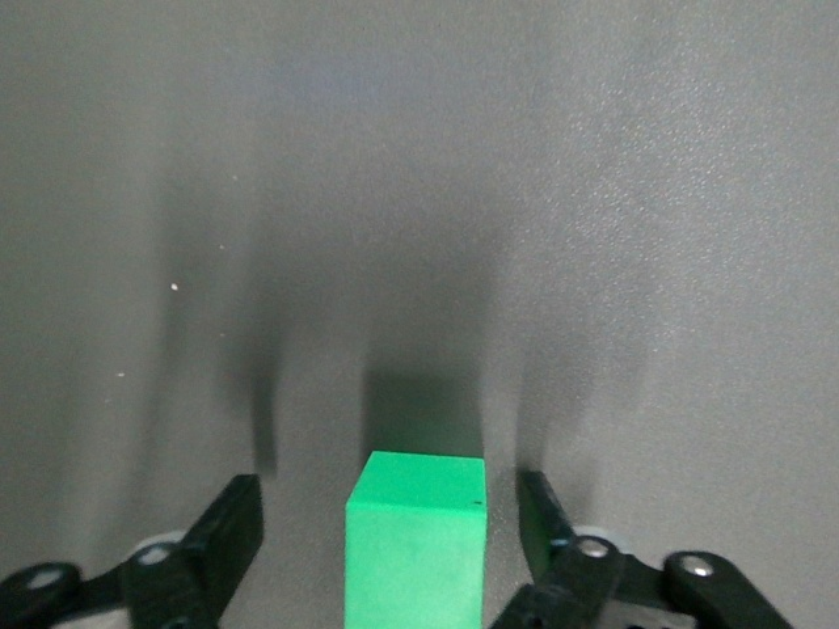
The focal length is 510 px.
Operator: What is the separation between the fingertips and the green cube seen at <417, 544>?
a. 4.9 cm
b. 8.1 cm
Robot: a. 4.9 cm
